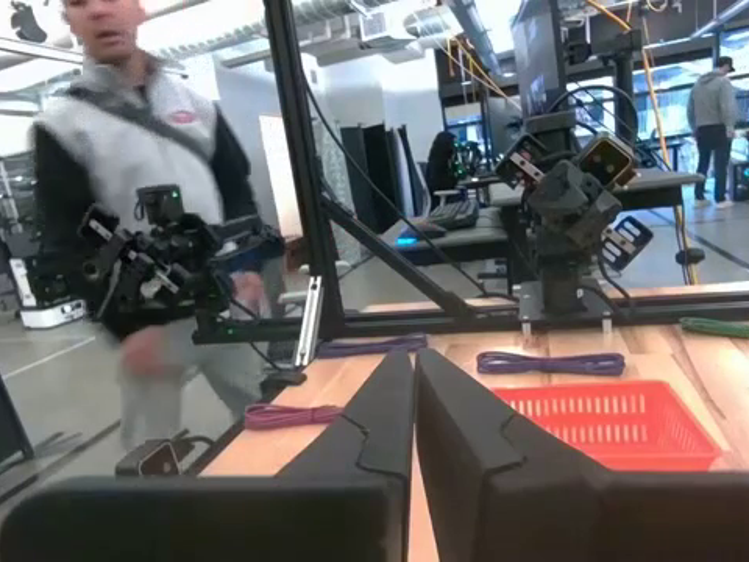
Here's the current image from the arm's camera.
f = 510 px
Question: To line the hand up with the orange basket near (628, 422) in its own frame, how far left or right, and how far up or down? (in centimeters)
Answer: right 21.2 cm, down 20.5 cm

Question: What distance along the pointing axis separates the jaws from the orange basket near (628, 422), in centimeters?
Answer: 26.3 cm

